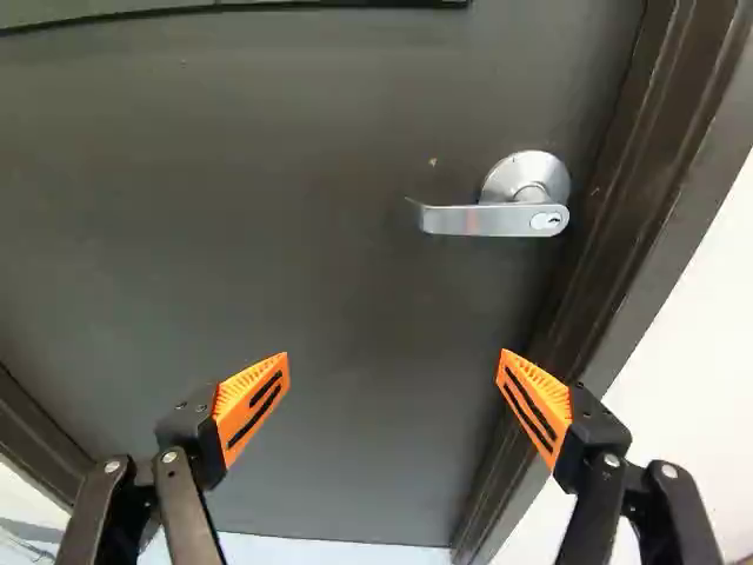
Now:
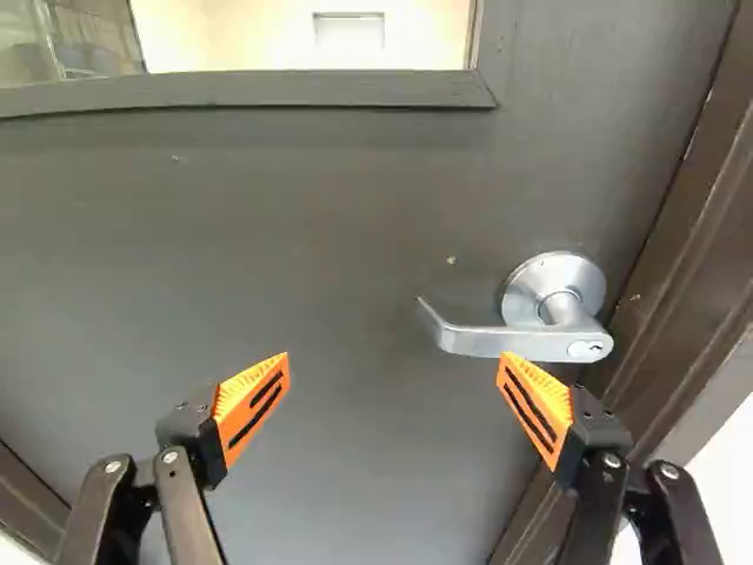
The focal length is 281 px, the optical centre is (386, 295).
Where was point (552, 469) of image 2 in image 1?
on the gripper
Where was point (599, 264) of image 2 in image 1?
[564, 161]
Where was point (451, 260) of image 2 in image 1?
[432, 162]
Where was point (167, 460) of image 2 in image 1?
on the gripper
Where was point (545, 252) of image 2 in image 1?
[516, 151]
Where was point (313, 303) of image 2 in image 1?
[309, 211]
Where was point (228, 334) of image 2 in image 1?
[232, 248]
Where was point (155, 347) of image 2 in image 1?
[164, 265]
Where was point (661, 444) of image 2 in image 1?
[616, 316]
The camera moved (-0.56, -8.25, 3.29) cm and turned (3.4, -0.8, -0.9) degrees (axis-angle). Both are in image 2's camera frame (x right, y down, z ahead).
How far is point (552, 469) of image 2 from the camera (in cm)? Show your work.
Match in image 1: it moves with the camera, so can't triangulate
Depth by eye ≈ 12.3 cm
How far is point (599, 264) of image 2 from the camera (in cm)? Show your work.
Match in image 1: (564, 161)
Lens distortion: small
Corrected for the turn = (564, 161) rotated by (-3.4, 0.8, 0.9) degrees = (567, 183)
Parallax in y = 183 - 264 = -81 px
Pixels from centre = 183 - 295 = -112 px
Depth = (focal length * move down - pixels from centre * move ahead) / parallax = (281 * (-8.25) - (-112) * 3.29) / (-81) = (-2318.25 - (-368.48)) / (-81) = -1949.77 / (-81) = 24.1 cm
